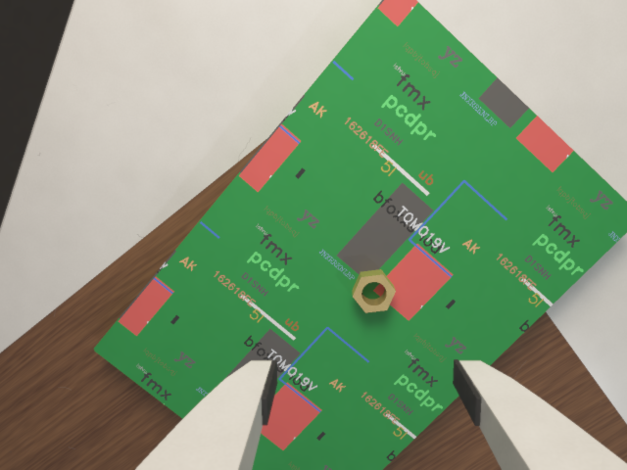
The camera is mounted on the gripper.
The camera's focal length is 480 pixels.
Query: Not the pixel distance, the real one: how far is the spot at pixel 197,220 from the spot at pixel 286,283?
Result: 62 millimetres
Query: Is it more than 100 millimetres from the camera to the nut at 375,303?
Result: yes
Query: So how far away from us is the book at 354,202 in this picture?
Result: 248 millimetres
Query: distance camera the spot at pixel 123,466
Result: 305 millimetres
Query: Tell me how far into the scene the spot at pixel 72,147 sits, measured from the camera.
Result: 267 millimetres
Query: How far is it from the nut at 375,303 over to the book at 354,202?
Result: 54 millimetres
